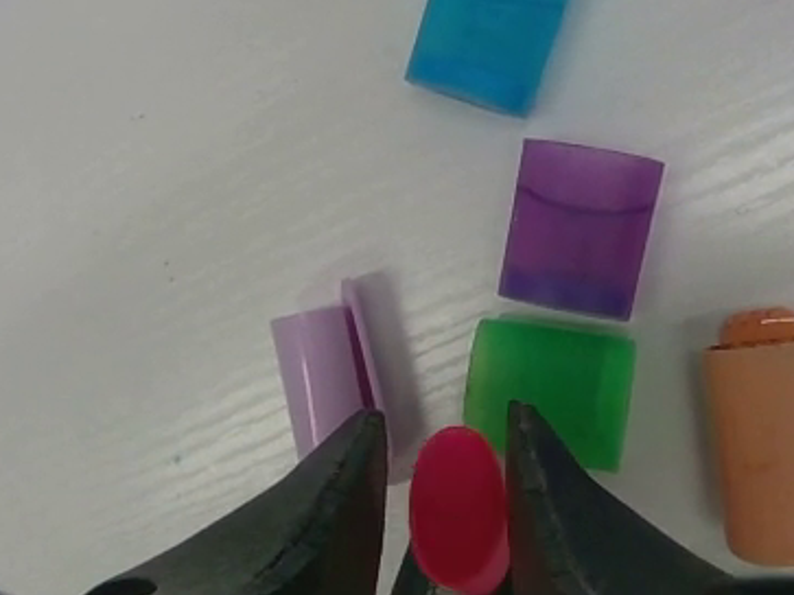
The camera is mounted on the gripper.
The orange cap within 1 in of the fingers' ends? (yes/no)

no

